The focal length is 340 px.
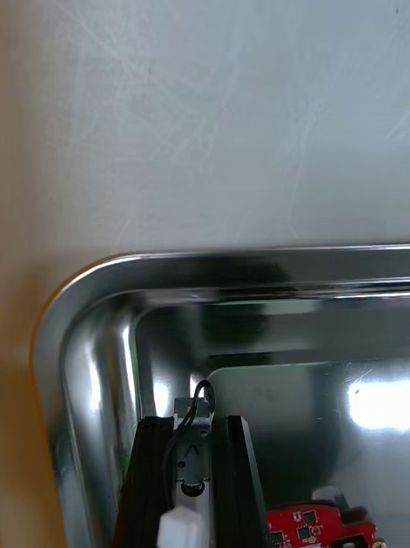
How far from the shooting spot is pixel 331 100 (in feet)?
0.395

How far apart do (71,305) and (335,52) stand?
12.2 cm

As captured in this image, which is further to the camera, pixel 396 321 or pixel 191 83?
pixel 396 321

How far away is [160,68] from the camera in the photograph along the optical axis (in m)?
0.115

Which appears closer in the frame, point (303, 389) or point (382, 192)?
point (382, 192)

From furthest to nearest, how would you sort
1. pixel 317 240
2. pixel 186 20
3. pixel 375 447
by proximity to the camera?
pixel 375 447 > pixel 317 240 > pixel 186 20

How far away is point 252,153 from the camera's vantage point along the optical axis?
0.409 ft

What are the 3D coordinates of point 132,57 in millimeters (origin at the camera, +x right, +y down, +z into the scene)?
(-25, -74, 114)

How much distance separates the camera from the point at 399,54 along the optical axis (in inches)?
4.61

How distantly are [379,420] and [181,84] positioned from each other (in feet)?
0.543

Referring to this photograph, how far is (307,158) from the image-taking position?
4.96 inches

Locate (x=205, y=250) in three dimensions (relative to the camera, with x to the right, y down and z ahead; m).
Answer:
(0.000, -0.009, 0.134)

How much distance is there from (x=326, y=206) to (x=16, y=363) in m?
0.144

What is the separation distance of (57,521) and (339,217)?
0.197 m

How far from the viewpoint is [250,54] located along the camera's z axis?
0.115 metres

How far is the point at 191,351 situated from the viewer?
0.144m

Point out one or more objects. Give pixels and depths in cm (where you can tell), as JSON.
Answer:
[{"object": "circuit board", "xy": [315, 527], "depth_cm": 17.1}, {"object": "black cable", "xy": [190, 417]}]

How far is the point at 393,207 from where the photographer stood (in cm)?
13.3
